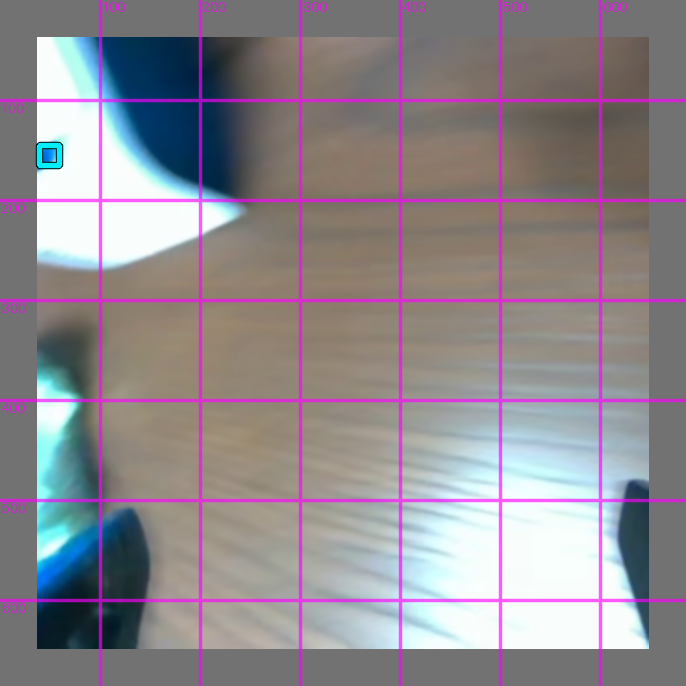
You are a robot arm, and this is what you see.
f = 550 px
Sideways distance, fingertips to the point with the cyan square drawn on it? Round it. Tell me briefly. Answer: My estimate is 4 inches left.
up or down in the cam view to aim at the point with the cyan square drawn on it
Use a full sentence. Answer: Shift up, then it points at the point with the cyan square drawn on it.
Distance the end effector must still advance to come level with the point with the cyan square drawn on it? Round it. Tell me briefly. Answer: Roughly 5 inches.
